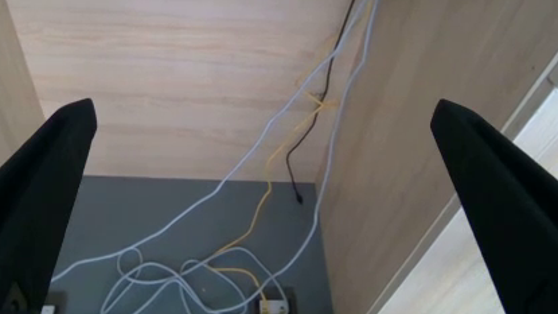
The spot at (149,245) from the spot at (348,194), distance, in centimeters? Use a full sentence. The distance of the spot at (149,245) from the spot at (348,194) is about 52.0 centimeters.
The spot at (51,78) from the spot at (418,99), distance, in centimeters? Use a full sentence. The distance of the spot at (51,78) from the spot at (418,99) is about 78.7 centimeters.
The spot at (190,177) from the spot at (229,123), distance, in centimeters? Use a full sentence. The distance of the spot at (190,177) from the spot at (229,123) is about 24.5 centimeters.
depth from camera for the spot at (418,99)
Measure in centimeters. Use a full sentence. The spot at (418,99) sits 72.4 centimeters from the camera.
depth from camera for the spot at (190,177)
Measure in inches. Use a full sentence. The spot at (190,177) is at a depth of 50.9 inches.
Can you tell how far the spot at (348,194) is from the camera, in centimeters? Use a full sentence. The estimated depth of the spot at (348,194) from the camera is 103.0 centimeters.
